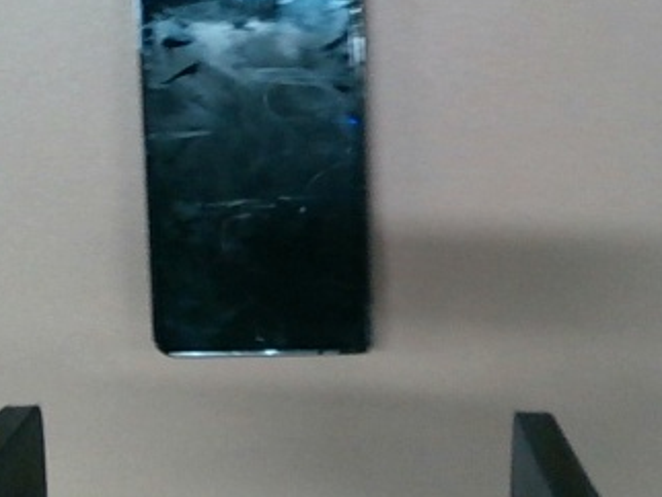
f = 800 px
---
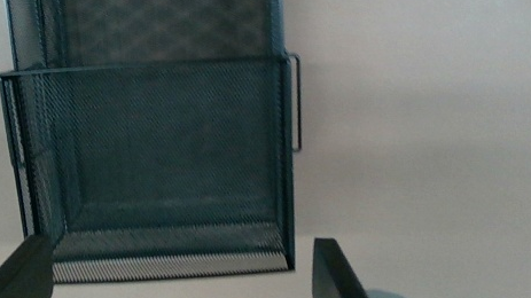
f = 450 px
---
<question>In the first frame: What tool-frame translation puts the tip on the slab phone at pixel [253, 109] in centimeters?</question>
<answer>left by 1.5; up by 5.9; forward by 10.0</answer>
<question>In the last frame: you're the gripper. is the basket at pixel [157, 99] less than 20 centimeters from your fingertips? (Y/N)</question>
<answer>N</answer>
